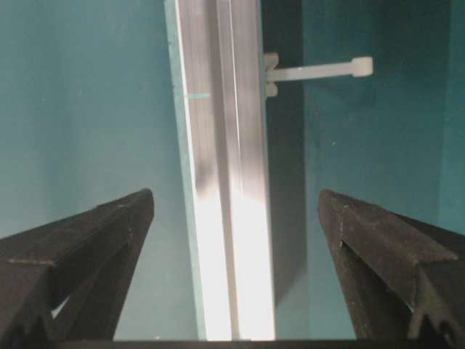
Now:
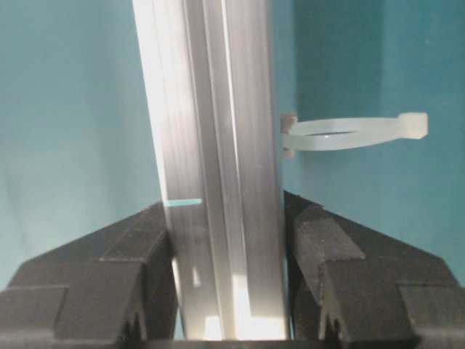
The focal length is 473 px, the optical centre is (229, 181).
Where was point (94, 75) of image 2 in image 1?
[29, 54]
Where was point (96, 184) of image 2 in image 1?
[33, 207]
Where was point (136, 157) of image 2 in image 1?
[89, 170]
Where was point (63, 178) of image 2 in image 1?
out of view
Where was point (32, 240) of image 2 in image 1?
out of view
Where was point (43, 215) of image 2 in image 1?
out of view
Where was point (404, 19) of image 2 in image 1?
out of view
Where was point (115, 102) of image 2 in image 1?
[58, 92]
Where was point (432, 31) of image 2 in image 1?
out of view
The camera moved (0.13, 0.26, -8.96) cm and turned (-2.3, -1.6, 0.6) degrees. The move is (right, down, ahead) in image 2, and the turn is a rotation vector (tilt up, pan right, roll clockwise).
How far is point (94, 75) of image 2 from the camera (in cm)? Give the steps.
Match in image 1: (29, 54)
Lens distortion: small
With the camera's turn undone = (29, 54) rotated by (2.3, 1.6, -0.6) degrees = (41, 37)
Disparity in x = 41 - 94 = -53 px
Pixels from centre = 41 - 229 = -188 px
Depth = (focal length · move right - pixels from centre · move ahead) / disparity = (473 · 0.13 - (-188) · (-8.96)) / (-53) = (61.49 - 1684.48) / (-53) = -1622.99 / (-53) = 30.6 cm
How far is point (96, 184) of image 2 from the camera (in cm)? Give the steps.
Match in image 1: (33, 207)
Lens distortion: small
With the camera's turn undone = (33, 207) rotated by (2.3, 1.6, -0.6) degrees = (49, 190)
Disparity in x = 49 - 96 = -47 px
Pixels from centre = 49 - 229 = -180 px
Depth = (focal length · move right - pixels from centre · move ahead) / disparity = (473 · 0.13 - (-180) · (-8.96)) / (-47) = (61.49 - 1612.8) / (-47) = -1551.31 / (-47) = 33.0 cm
